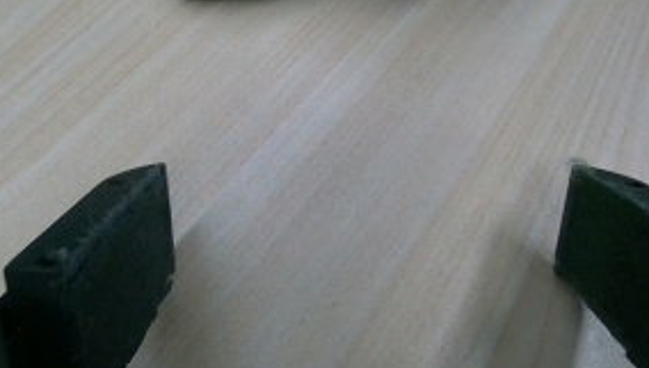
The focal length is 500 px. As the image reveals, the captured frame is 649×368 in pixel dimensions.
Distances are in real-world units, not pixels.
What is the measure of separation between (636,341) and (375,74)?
0.08 meters

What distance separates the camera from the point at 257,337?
97mm

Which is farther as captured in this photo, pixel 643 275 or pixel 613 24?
pixel 613 24

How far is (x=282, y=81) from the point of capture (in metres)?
0.12

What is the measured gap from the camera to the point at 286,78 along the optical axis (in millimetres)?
124

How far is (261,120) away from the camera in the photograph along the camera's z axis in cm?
11.9

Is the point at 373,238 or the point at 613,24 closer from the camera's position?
the point at 373,238

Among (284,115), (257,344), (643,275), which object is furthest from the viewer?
(284,115)

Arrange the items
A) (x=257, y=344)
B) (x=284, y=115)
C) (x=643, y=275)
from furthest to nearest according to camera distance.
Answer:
(x=284, y=115) → (x=257, y=344) → (x=643, y=275)

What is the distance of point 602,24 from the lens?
133 millimetres

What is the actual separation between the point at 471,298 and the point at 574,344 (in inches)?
0.81

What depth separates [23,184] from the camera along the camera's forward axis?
11.1cm

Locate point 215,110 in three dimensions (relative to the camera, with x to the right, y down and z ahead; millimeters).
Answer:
(-26, -18, 120)

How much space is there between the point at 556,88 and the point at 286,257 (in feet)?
0.26

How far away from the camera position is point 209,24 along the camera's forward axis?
0.432ft

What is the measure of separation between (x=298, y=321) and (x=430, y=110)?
2.31 inches

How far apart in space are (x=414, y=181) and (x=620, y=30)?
0.247 ft

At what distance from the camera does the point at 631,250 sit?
71 millimetres

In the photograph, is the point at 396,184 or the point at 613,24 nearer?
the point at 396,184

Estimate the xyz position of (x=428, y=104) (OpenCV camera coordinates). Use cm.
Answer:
(2.5, -2.0, 12.1)

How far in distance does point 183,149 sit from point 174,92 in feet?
0.06

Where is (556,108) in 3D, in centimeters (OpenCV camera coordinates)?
(5.7, -1.9, 12.1)

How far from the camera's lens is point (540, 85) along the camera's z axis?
0.12 metres
